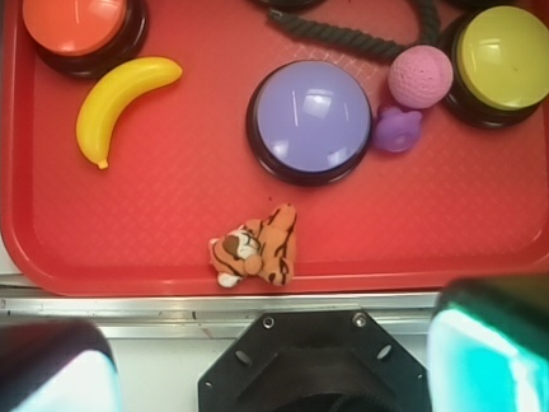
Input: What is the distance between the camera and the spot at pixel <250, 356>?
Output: 301 millimetres
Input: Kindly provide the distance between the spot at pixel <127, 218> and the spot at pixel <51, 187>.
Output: 65 millimetres
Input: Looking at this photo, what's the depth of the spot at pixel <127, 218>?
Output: 318 millimetres
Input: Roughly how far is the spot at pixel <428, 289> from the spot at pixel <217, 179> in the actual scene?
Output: 179 millimetres
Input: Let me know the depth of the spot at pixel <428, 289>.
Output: 311 millimetres
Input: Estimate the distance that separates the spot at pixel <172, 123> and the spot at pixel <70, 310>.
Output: 161 millimetres
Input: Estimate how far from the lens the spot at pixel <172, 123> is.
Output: 322 millimetres
